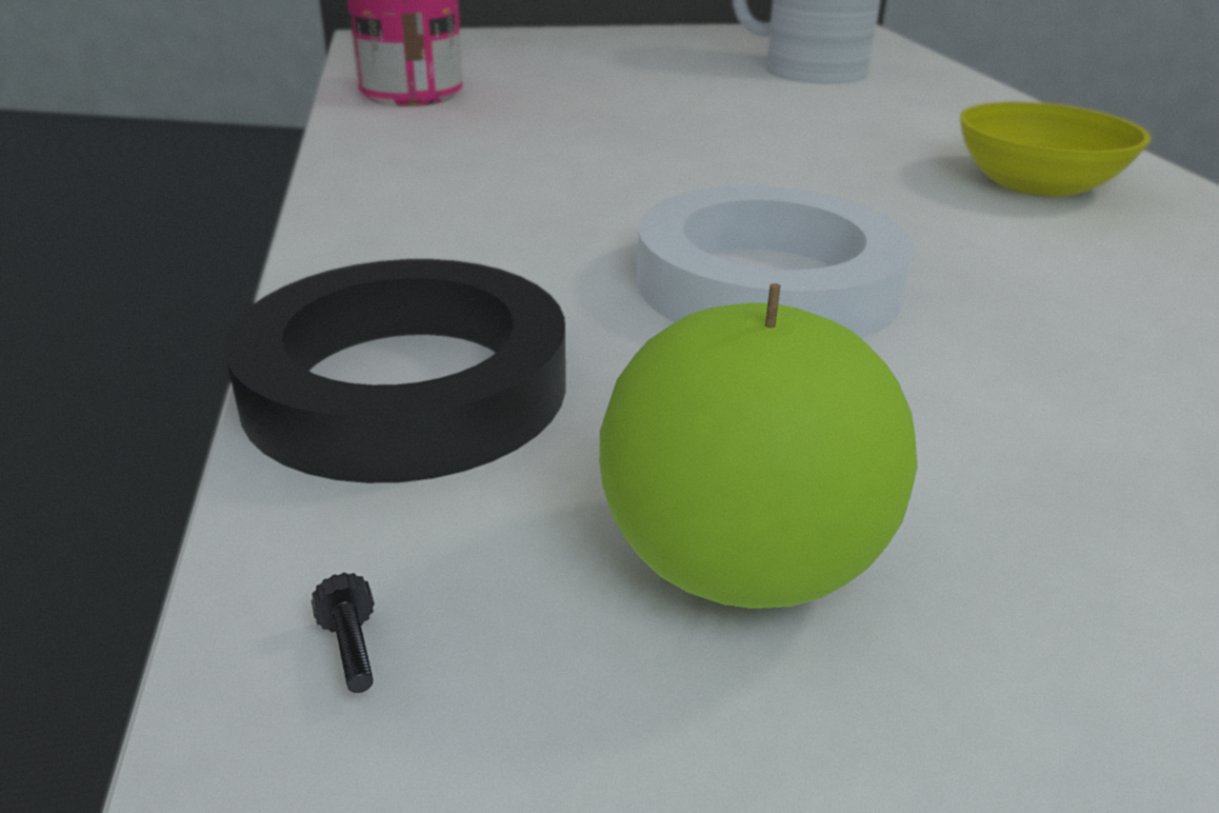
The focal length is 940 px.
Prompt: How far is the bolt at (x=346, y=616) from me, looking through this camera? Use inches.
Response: About 8.7 inches.

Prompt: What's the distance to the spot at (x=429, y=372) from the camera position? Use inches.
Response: About 13.2 inches.

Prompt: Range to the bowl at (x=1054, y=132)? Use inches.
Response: About 21.3 inches.

